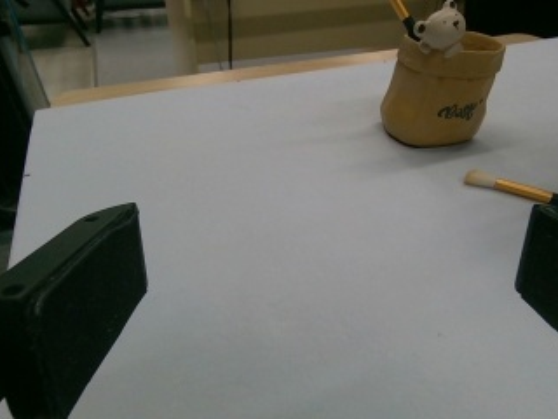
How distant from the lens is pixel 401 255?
0.216 metres

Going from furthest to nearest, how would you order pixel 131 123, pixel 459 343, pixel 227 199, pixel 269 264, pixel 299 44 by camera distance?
pixel 299 44, pixel 131 123, pixel 227 199, pixel 269 264, pixel 459 343

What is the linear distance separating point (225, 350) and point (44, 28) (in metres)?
3.939

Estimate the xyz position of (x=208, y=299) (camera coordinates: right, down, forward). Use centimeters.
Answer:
(-3.6, 4.6, 19.5)

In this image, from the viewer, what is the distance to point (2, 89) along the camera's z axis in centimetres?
113.6

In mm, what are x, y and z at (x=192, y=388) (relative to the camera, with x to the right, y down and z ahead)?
(-36, 75, 159)

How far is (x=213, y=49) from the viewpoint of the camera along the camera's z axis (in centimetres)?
150.1

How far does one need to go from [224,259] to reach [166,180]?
92 millimetres

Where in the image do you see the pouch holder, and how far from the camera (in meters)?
(442,89), 0.282 meters

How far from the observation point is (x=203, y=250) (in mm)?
222

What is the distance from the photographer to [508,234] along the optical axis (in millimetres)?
229

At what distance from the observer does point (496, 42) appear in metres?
0.294

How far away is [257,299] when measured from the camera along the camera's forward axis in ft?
0.637

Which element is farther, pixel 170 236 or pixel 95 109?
pixel 95 109

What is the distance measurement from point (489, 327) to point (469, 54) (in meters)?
0.194

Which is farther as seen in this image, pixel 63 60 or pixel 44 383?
pixel 63 60

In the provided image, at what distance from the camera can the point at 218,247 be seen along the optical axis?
0.224 meters

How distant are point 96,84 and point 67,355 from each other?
8.204ft
